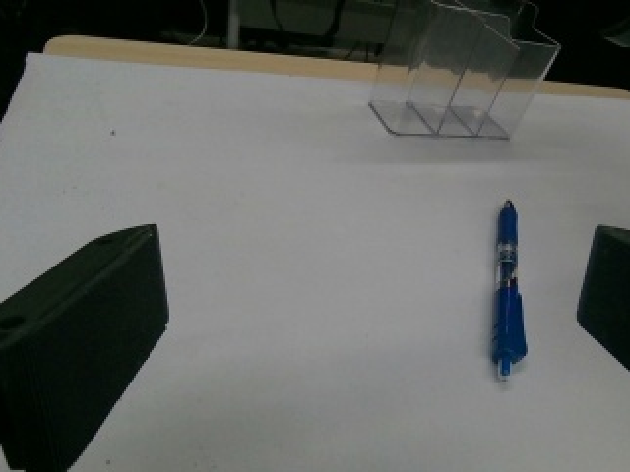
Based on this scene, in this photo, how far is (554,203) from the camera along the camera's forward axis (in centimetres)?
31.7

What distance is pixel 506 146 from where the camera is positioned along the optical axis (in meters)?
0.374

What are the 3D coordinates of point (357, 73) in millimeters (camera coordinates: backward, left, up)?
(-473, -48, 181)

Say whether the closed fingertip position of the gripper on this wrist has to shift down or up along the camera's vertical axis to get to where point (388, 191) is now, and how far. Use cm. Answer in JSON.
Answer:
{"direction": "up", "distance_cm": 3.2}

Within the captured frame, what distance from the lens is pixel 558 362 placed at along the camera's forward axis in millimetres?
205

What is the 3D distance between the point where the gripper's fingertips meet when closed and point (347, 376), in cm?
9.2

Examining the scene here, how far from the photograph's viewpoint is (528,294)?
0.781 ft

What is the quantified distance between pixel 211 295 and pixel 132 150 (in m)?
0.122

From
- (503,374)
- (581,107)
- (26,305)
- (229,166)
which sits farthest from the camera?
(581,107)

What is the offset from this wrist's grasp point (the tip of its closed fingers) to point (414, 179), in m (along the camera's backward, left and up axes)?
(-0.193, -0.054, 0.042)

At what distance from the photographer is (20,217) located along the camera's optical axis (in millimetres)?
215

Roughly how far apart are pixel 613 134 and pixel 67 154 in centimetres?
51.1

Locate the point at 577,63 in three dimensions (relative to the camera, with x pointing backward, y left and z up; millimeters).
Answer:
(-1289, -832, 546)

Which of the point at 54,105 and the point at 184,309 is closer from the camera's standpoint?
the point at 184,309

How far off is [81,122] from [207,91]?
99 mm

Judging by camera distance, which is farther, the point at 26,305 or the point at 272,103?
the point at 272,103

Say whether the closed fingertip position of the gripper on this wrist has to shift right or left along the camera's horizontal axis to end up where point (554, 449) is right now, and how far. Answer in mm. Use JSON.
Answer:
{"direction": "right", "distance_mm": 83}

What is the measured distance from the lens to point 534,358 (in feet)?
0.671

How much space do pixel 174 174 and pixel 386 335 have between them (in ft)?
0.509

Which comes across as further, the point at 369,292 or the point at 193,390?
the point at 369,292

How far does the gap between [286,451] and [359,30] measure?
1.684 metres

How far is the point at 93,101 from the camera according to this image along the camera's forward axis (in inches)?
11.78

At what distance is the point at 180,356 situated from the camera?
0.580ft

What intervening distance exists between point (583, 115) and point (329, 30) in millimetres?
1292

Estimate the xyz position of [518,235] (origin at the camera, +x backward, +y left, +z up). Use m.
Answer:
(-0.277, -0.137, 0.001)

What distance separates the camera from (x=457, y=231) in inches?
10.59

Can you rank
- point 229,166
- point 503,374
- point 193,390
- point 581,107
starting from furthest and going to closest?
point 581,107 > point 229,166 > point 503,374 > point 193,390
